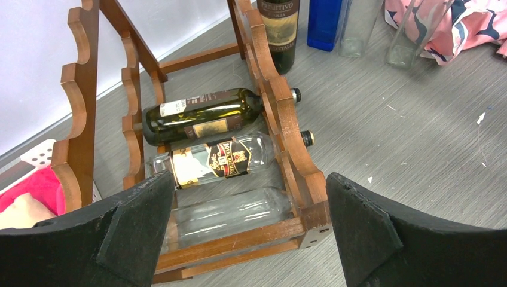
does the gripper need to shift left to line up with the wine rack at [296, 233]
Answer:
No
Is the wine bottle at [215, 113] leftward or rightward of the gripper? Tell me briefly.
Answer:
Left, as far as I can tell.
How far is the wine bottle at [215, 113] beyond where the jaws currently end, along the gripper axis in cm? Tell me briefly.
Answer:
24.9 centimeters from the fingertips.
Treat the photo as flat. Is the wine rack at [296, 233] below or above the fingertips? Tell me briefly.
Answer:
In the photo, the wine rack at [296, 233] is below the fingertips.
